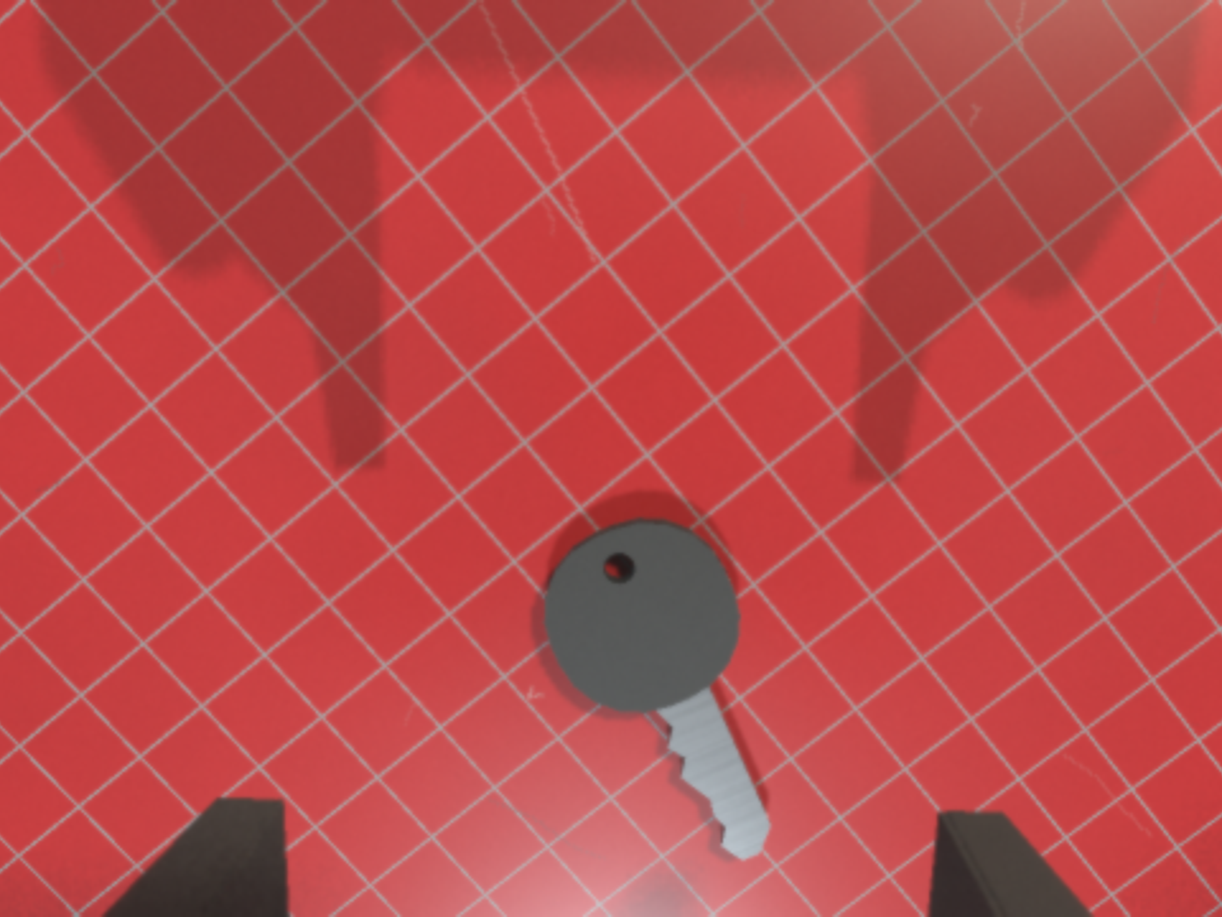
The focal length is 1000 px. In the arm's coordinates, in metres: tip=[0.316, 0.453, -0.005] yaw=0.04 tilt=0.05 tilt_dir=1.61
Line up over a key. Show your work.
Key: at (660, 653)
Spot straight below the gripper: (615, 722)
Offset right in the image ≈ 0.005 m
Offset up in the image ≈ 0.011 m
Image right, in the arm's axes = (cos(yaw), sin(yaw)) = (cos(0.04), sin(0.04)) = (0.999, 0.040)
Image up, in the arm's axes = (-sin(yaw), cos(yaw)) = (-0.040, 0.999)
Move = offset right * image right + offset up * image up = 0.005 * (0.999, 0.040) + 0.011 * (-0.040, 0.999) = (0.005, 0.011) m
New position = tip + move = (0.316, 0.453) + (0.005, 0.011) = (0.321, 0.464) m
Distance to move = sqrt(0.005^2 + 0.011^2) = 0.012 m
Lined up before moving (within 0.02 m)? 0.012 < 0.02, so yes
